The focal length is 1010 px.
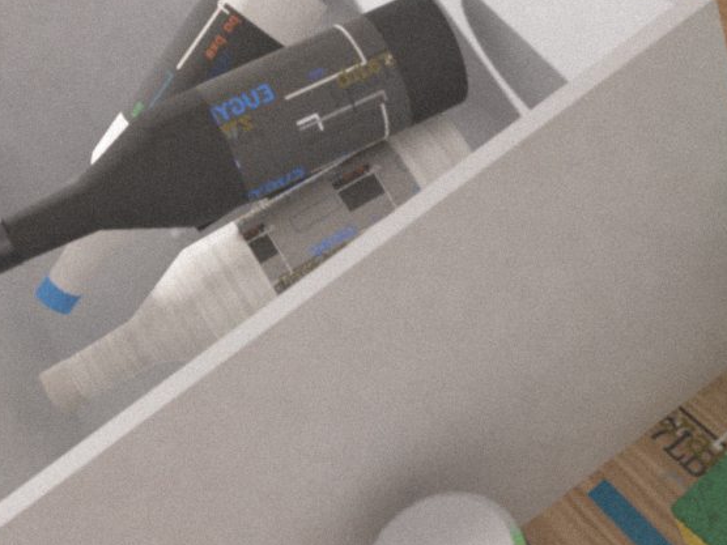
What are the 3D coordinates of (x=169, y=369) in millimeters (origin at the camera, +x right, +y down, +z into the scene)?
(-140, 70, 728)

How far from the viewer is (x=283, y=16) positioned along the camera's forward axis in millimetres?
695

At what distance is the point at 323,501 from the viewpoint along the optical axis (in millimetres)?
452

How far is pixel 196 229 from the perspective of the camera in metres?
0.776

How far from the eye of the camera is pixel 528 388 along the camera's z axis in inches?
18.66

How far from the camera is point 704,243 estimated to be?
1.556 feet

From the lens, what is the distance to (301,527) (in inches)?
17.90

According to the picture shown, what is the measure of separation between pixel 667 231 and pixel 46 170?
2.163 feet

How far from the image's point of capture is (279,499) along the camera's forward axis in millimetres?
439

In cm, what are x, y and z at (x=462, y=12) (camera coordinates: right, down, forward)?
(6.4, -16.9, 65.3)

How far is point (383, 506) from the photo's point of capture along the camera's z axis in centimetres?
47.3

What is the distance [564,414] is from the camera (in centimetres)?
49.7

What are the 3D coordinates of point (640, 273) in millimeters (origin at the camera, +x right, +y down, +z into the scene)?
(128, 1, 465)
